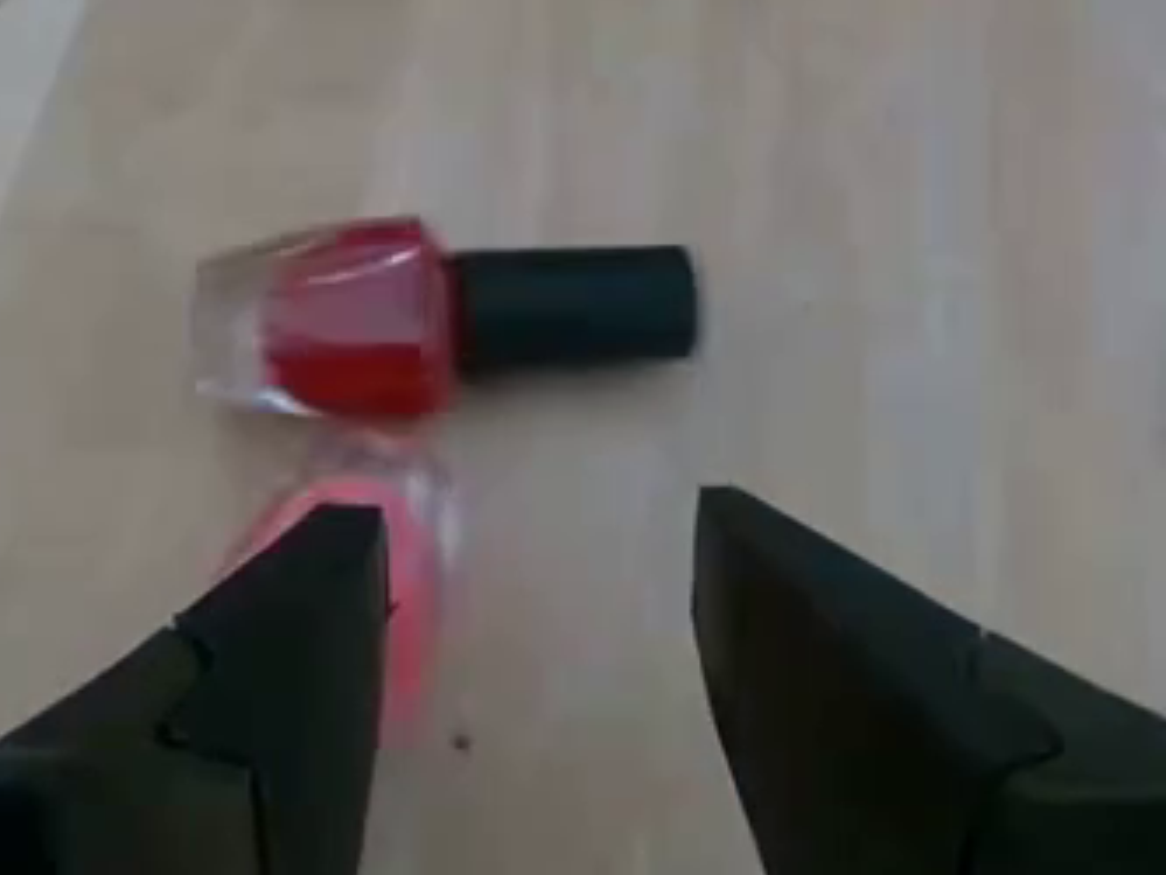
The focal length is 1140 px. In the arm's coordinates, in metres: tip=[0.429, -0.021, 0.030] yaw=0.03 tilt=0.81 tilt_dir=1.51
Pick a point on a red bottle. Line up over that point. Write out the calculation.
Red bottle: at (355, 316)
Where the gripper would land: (487, 601)
Offset right in the picture ≈ -0.018 m
Offset up in the picture ≈ 0.032 m
Picture right, in the arm's axes = (cos(yaw), sin(yaw)) = (cos(0.03), sin(0.03)) = (1.000, 0.030)
Picture up, in the arm's axes = (-sin(yaw), cos(yaw)) = (-0.030, 1.000)
Move = offset right · picture right + offset up · picture up = -0.018 · (1.000, 0.030) + 0.032 · (-0.030, 1.000) = (-0.019, 0.031) m
Target = tip + move = (0.429, -0.021) + (-0.019, 0.031) = (0.410, 0.010) m
Length of the move = √((-0.019)² + 0.031²) = 0.036 m
Lined up before moving (within 0.02 m)? 0.036 ≥ 0.02, so no
